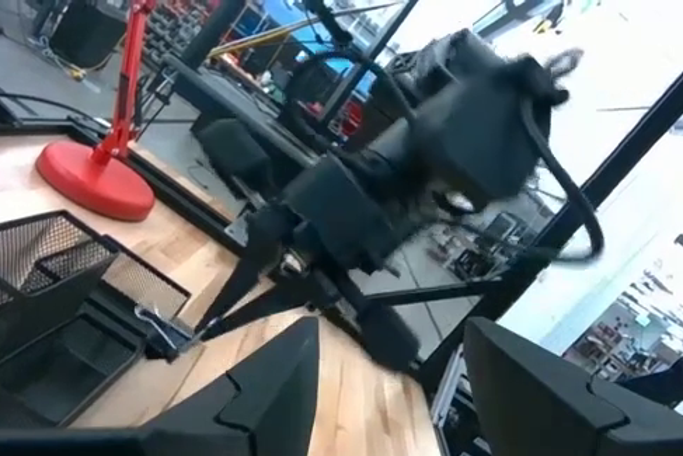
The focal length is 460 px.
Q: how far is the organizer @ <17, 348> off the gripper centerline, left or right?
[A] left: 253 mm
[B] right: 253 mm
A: [A]
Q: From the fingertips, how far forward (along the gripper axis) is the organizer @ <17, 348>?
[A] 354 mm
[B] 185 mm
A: [B]
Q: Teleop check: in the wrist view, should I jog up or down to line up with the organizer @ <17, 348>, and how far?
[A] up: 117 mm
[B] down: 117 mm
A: [B]
